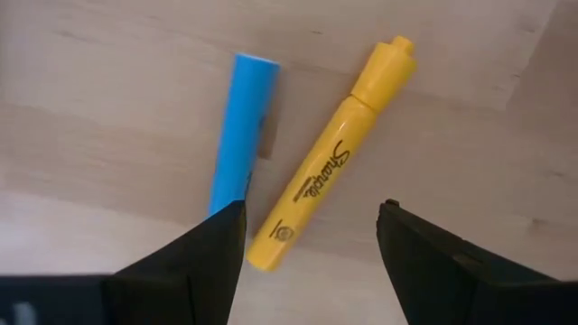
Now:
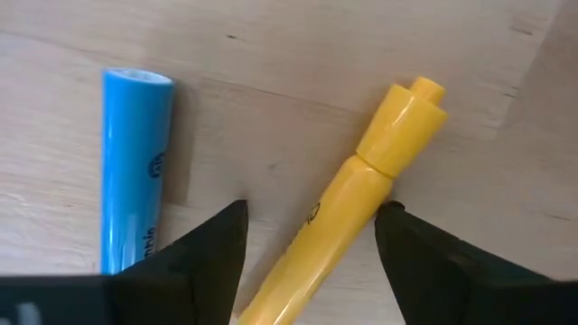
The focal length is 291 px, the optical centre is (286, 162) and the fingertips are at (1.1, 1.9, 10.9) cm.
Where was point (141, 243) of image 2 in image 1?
[244, 183]
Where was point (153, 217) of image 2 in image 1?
[252, 164]
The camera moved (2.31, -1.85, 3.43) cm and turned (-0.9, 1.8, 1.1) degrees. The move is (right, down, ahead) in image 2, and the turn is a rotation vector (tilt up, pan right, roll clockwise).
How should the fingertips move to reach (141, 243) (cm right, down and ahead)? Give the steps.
Match in image 1: (244, 183)
Lens distortion: small
Without the rotation = (244, 183) rotated by (0.9, -1.8, -1.1) degrees = (235, 179)
Parallax in x = 235 - 141 = 94 px
Pixels from centre = 235 - 286 = -51 px
Depth = (focal length * move right - pixels from centre * move ahead) / parallax = (291 * 2.31 - (-51) * 3.43) / 94 = (672.21 - (-174.93)) / 94 = 847.14 / 94 = 9.0 cm
Right of the camera = (x - centre x) * depth / focal length = (141 - 286) * 9.0 / 291 = -4.5 cm
Down from the camera = (y - centre y) * depth / focal length = (243 - 162) * 9.0 / 291 = 2.5 cm
Offset = (right, down, depth) - fingertips = (-4.5, 2.5, 9.0) - (1.1, 1.9, 10.9) = (-5.6, 0.6, -1.9) cm
Would the fingertips close on that exact spot? no
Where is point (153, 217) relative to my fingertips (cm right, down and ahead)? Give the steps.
Match in image 1: (252, 164)
Lens distortion: small
Without the rotation = (252, 164) rotated by (0.9, -1.8, -1.1) degrees = (243, 160)
Parallax in x = 243 - 153 = 90 px
Pixels from centre = 243 - 286 = -43 px
Depth = (focal length * move right - pixels from centre * move ahead) / parallax = (291 * 2.31 - (-43) * 3.43) / 90 = (672.21 - (-147.49)) / 90 = 819.7 / 90 = 9.1 cm
Right of the camera = (x - centre x) * depth / focal length = (153 - 286) * 9.1 / 291 = -4.2 cm
Down from the camera = (y - centre y) * depth / focal length = (217 - 162) * 9.1 / 291 = 1.7 cm
Offset = (right, down, depth) - fingertips = (-4.2, 1.7, 9.1) - (1.1, 1.9, 10.9) = (-5.3, -0.2, -1.8) cm
Would the fingertips close on that exact spot? no
